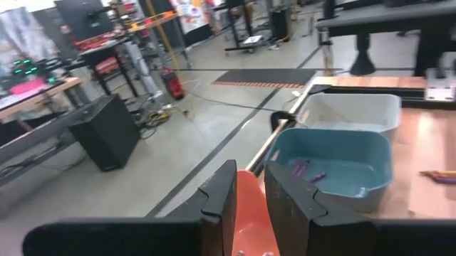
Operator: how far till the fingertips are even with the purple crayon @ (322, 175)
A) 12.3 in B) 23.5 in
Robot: A) 12.3 in
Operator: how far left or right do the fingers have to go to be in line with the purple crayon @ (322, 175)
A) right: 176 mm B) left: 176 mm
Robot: A) right: 176 mm
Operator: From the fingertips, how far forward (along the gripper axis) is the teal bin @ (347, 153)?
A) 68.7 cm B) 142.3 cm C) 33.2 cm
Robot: C) 33.2 cm
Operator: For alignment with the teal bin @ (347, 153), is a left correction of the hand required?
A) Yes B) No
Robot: B) No
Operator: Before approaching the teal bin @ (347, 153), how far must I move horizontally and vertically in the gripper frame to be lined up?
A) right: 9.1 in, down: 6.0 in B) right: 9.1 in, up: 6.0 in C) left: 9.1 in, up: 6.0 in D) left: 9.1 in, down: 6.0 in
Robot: A) right: 9.1 in, down: 6.0 in
